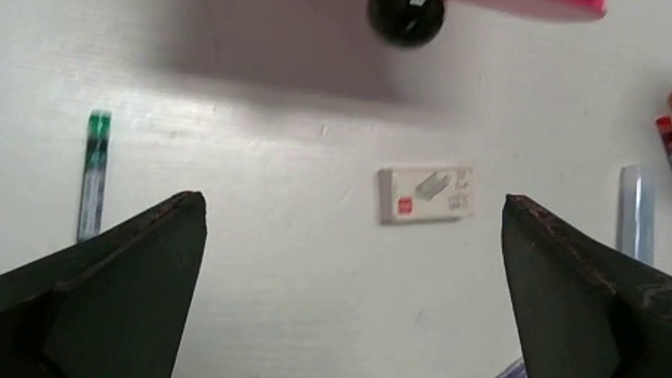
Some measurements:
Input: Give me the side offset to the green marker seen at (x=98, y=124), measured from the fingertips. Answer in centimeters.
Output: left by 12.7 centimeters
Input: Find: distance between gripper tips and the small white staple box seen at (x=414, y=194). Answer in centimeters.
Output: around 18.4 centimeters
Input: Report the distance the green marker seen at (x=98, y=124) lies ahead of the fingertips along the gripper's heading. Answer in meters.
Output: around 0.100 meters
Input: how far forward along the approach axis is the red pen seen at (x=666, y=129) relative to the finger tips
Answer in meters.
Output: around 0.203 meters
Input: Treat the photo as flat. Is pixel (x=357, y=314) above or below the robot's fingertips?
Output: below
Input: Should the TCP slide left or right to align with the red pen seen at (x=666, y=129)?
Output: right
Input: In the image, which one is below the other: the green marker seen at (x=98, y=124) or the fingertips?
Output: the fingertips
